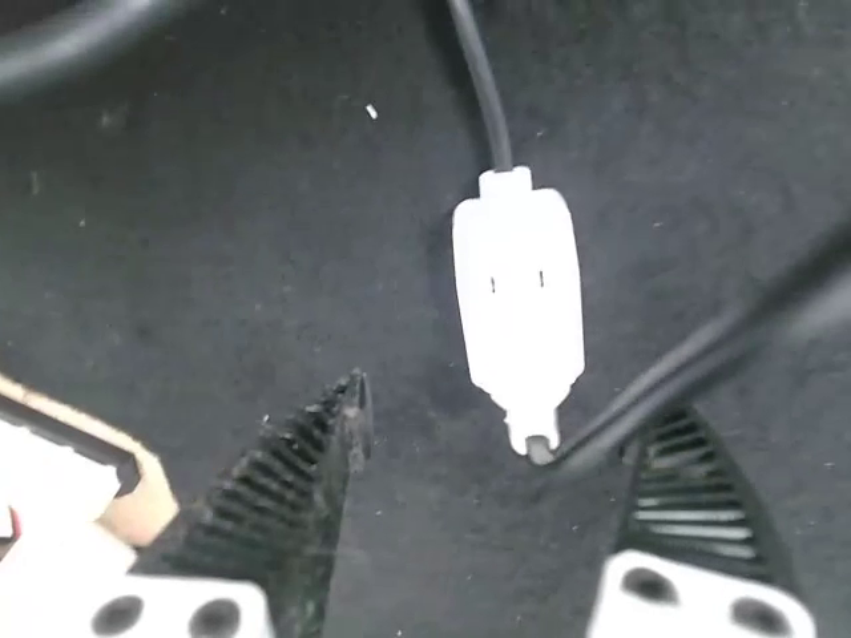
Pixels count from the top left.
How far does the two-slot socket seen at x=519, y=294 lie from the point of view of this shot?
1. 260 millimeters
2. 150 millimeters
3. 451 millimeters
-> 2.
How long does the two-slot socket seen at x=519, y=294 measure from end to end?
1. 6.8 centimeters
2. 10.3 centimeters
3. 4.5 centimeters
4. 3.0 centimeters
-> 1.
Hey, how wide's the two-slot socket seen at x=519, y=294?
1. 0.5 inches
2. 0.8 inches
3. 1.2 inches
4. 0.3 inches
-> 3.
